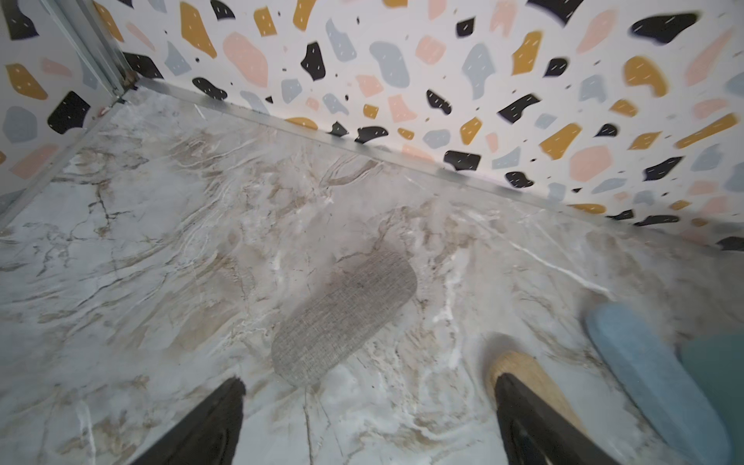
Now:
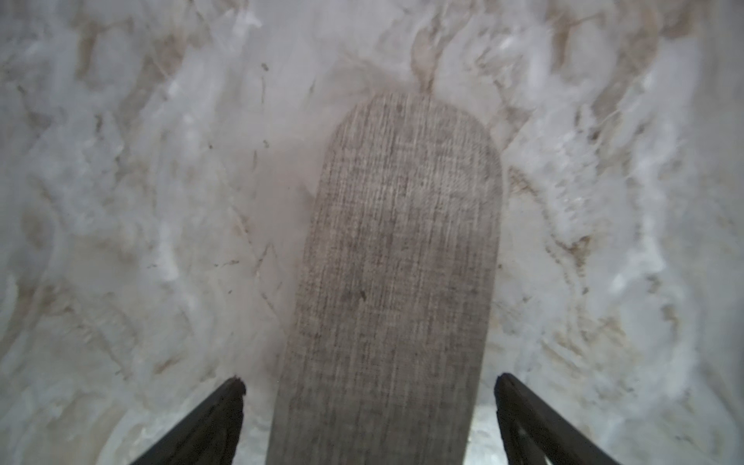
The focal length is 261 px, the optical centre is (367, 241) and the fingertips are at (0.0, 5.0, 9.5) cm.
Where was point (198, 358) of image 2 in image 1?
[275, 300]
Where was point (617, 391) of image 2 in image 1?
[430, 360]
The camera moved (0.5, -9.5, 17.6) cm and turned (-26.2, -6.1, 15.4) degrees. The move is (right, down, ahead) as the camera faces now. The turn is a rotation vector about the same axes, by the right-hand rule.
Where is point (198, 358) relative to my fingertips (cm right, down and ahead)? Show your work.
In image 1: (275, 300)
Lens distortion: small
Without the rotation = (275, 300) rotated by (26.2, 6.1, -15.4) degrees = (309, 198)
Parallax in y = 198 - 358 = -160 px
Pixels from centre = 198 - 241 = -43 px
Depth = (focal length * move down - pixels from centre * move ahead) / parallax = (261 * (-9.5) - (-43) * 17.6) / (-160) = (-2479.5 - (-756.8)) / (-160) = -1722.7 / (-160) = 10.8 cm
Right of the camera: about -7.0 cm
Down from the camera: about 4.5 cm
From the fingertips = (right, down, depth) - fingertips = (-7.0, 4.5, 10.8) - (0.0, 5.0, 9.5) = (-7.0, -0.5, 1.3) cm
Between the fingers? no
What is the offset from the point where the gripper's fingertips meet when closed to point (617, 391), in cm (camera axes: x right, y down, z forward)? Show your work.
In image 1: (430, 360)
Lens distortion: small
Without the rotation = (430, 360) rotated by (26.2, 6.1, -15.4) degrees = (467, 213)
Parallax in y = 213 - 391 = -178 px
Pixels from centre = 213 - 241 = -28 px
Depth = (focal length * move down - pixels from centre * move ahead) / parallax = (261 * (-9.5) - (-28) * 17.6) / (-178) = (-2479.5 - (-492.8)) / (-178) = -1986.7 / (-178) = 11.2 cm
Right of the camera: about 10.8 cm
Down from the camera: about 6.0 cm
From the fingertips = (right, down, depth) - fingertips = (10.8, 6.0, 11.2) - (0.0, 5.0, 9.5) = (10.8, 1.0, 1.7) cm
Between the fingers? no
